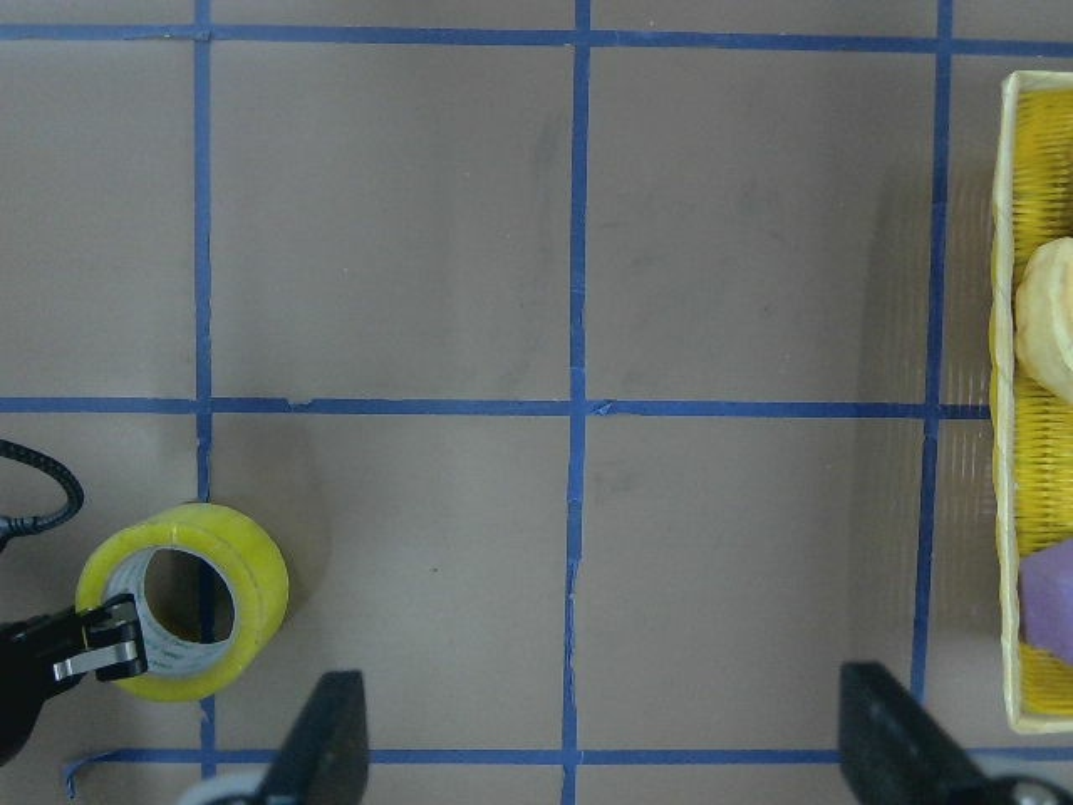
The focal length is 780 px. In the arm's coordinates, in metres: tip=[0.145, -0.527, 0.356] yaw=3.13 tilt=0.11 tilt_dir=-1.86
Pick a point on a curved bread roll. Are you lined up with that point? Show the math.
Curved bread roll: at (1045, 294)
Spot straight below the gripper: (548, 492)
Offset right in the image ≈ 0.300 m
Offset up in the image ≈ 0.117 m
Image right, in the arm's axes = (cos(yaw), sin(yaw)) = (cos(3.13), sin(3.13)) = (-1.000, 0.012)
Image up, in the arm's axes = (-sin(yaw), cos(yaw)) = (-0.012, -1.000)
Move = offset right × image right + offset up × image up = 0.300 × (-1.000, 0.012) + 0.117 × (-0.012, -1.000) = (-0.301, -0.113) m
Goal = tip + move = (0.145, -0.527) + (-0.301, -0.113) = (-0.156, -0.640) m
Length of the move = √((-0.301)² + (-0.113)²) = 0.322 m
Lined up (within 0.02 m)? 0.322 ≥ 0.02, so no
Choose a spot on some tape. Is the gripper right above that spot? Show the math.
Tape: at (188, 671)
Spot straight below the gripper: (548, 492)
Offset right in the image ≈ -0.223 m
Offset up in the image ≈ -0.100 m
Image right, in the arm's axes = (cos(yaw), sin(yaw)) = (cos(3.13), sin(3.13)) = (-1.000, 0.012)
Image up, in the arm's axes = (-sin(yaw), cos(yaw)) = (-0.012, -1.000)
Move = offset right × image right + offset up × image up = -0.223 × (-1.000, 0.012) + (-0.100) × (-0.012, -1.000) = (0.224, 0.097) m
Goal = tip + move = (0.145, -0.527) + (0.224, 0.097) = (0.369, -0.430) m
Length of the move = √(0.224² + 0.097²) = 0.244 m
Lined up (within 0.02 m)? 0.244 ≥ 0.02, so no
